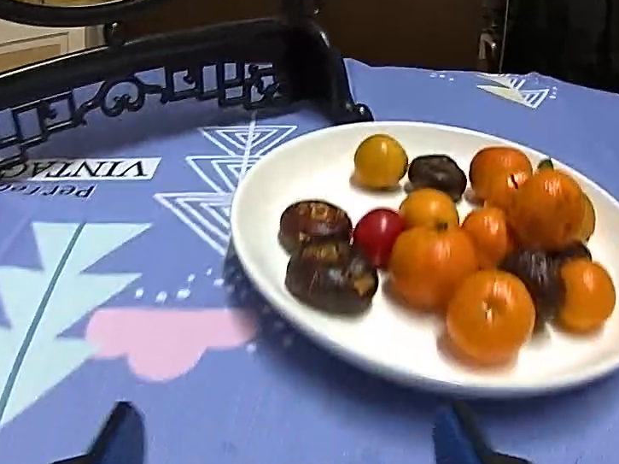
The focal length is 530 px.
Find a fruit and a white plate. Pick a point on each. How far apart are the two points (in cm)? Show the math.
Fruit: at (492, 313), depth ≈ 21.9 cm
White plate: at (316, 170), depth ≈ 35.4 cm
Offset across the image ≈ 11.3 cm
Depth offset = 35.4 - 21.9 = 13.5 cm
Total distance = √(offset across the image² + depth offset²) = √(11.3² + 13.5²) = 17.6 cm
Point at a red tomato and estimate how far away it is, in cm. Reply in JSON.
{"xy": [377, 228], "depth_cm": 27.9}
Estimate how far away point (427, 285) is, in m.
0.249
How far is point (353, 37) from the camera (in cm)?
106.2
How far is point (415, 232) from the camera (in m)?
0.255
